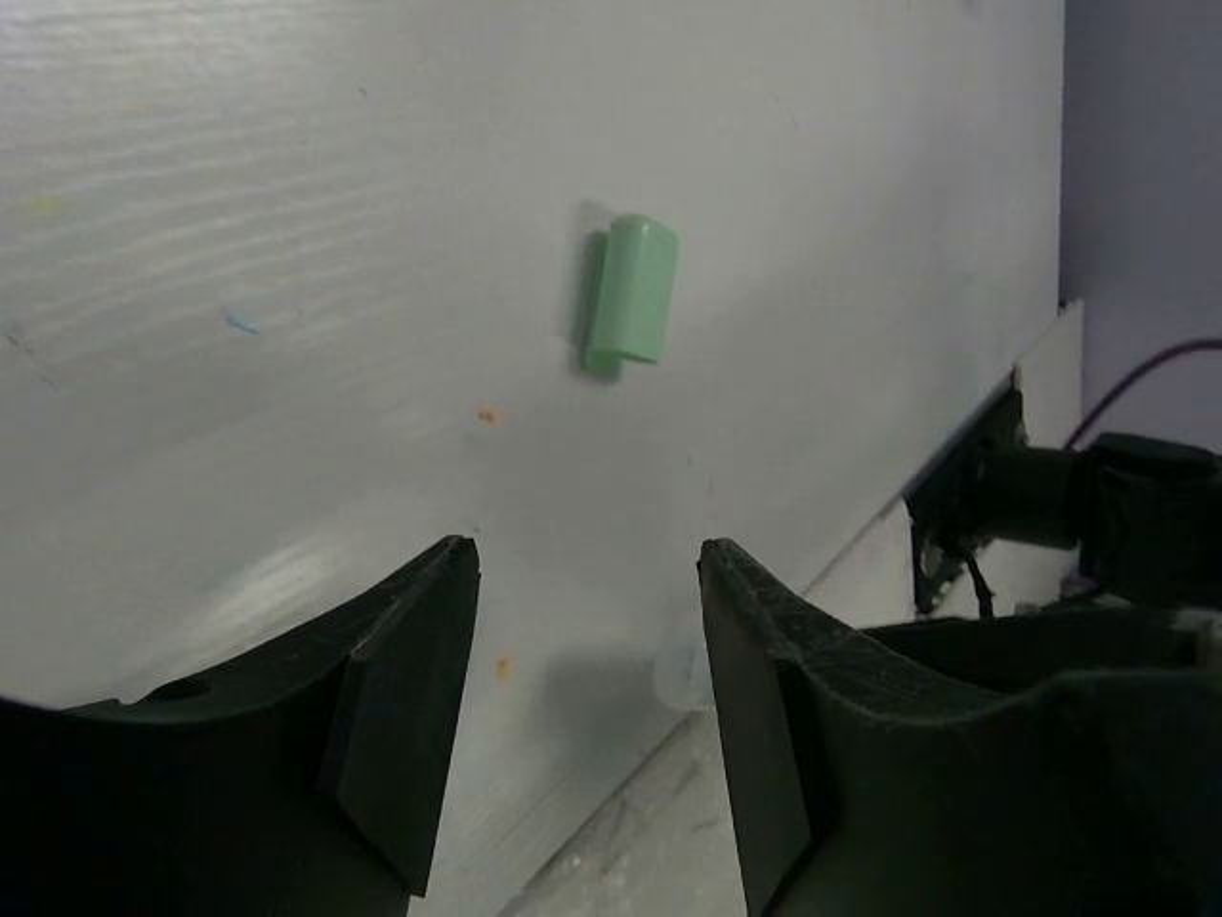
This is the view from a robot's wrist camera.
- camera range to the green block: 8 in
